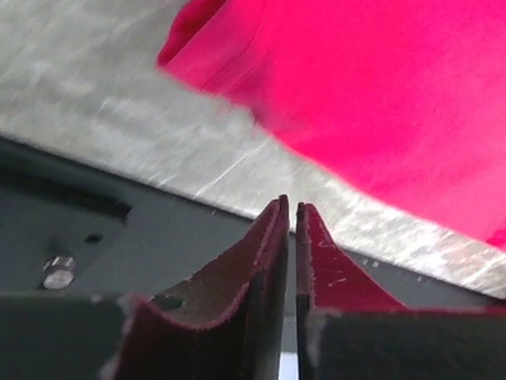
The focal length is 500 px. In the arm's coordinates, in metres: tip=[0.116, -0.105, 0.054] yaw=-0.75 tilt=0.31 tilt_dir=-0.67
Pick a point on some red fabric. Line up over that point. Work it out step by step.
Red fabric: pixel (477, 27)
Spot straight below the gripper: (258, 107)
Gap right in the image ≈ 0.081 m
Gap up in the image ≈ 0.018 m
Image right, in the arm's axes = (cos(yaw), sin(yaw)) = (cos(-0.75), sin(-0.75)) = (0.732, -0.682)
Image up, in the arm's axes = (-sin(yaw), cos(yaw)) = (0.682, 0.732)
Move = gap right · image right + gap up · image up = 0.081 · (0.732, -0.682) + 0.018 · (0.682, 0.732) = (0.072, -0.042) m
Target = tip + move = (0.116, -0.105) + (0.072, -0.042) = (0.188, -0.147) m
Distance to move = √(0.072² + (-0.042)²) = 0.083 m
Lined up to begin with (within 0.02 m)? 0.083 ≥ 0.02, so no
